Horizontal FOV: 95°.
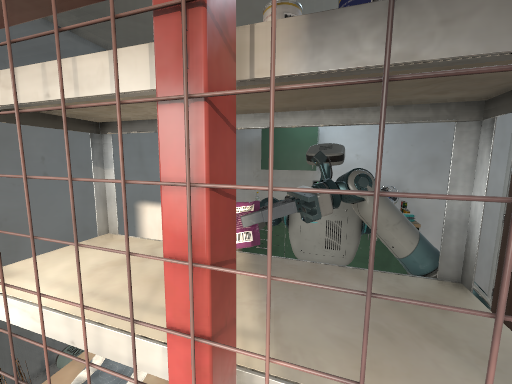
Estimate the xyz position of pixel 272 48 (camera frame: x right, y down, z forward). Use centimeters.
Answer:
(0.9, -7.6, 12.3)

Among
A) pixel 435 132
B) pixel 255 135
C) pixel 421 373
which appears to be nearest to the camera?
pixel 421 373

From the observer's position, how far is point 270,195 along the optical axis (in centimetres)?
13.3

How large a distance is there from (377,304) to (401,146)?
3.40m

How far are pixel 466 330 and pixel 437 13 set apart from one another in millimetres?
380

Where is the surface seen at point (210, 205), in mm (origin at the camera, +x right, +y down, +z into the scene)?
(-31, 9, 159)

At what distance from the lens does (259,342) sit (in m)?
0.29

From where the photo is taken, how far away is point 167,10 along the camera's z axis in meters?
0.15

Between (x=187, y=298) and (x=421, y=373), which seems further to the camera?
(x=421, y=373)

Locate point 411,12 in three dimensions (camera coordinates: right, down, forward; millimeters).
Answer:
(111, -128, 167)

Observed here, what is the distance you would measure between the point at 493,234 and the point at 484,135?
3.11 meters

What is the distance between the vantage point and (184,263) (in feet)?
0.53

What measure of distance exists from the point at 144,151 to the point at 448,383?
2.87 meters

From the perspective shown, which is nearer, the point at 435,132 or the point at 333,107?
the point at 333,107

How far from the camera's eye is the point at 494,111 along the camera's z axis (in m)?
0.37

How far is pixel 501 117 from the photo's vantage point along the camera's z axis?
2.51 metres

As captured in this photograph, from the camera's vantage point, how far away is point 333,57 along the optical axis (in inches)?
7.33

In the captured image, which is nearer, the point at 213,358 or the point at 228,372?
the point at 213,358

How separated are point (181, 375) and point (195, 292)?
0.240 feet

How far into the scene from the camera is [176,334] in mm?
172

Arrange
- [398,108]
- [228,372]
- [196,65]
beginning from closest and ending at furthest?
[196,65] < [228,372] < [398,108]

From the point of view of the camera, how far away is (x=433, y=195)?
0.364 ft

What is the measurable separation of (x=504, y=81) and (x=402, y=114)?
14.2 centimetres
